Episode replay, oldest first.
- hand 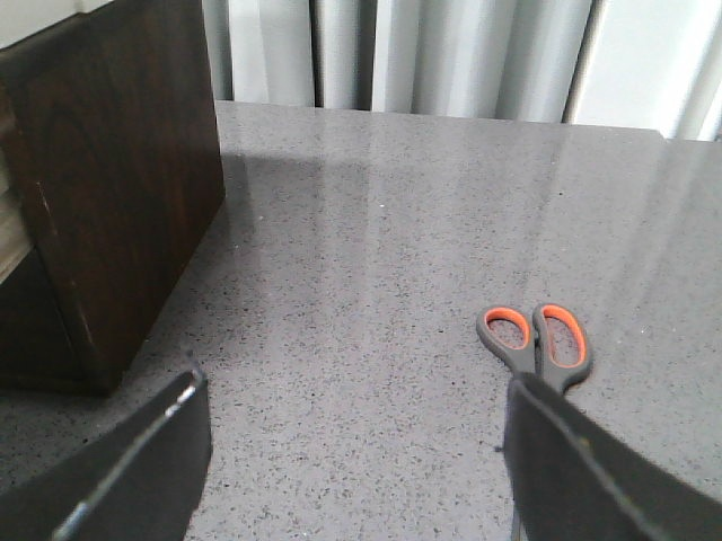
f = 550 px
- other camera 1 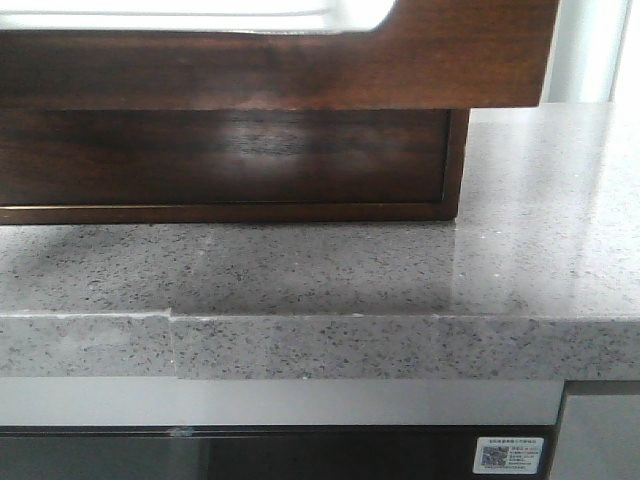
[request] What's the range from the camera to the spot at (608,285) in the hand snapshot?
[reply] 0.459 meters
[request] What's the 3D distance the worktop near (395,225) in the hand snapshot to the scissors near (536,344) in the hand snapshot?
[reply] 0.182 meters
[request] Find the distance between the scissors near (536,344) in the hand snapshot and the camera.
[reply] 0.397 meters
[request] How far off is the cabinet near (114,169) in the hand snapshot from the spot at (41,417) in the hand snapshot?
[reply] 0.155 meters
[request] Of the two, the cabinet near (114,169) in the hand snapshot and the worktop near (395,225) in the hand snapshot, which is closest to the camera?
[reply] the cabinet
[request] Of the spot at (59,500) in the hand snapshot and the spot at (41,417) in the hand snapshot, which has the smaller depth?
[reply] the spot at (59,500) in the hand snapshot
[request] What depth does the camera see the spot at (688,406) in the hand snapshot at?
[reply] 0.359 meters
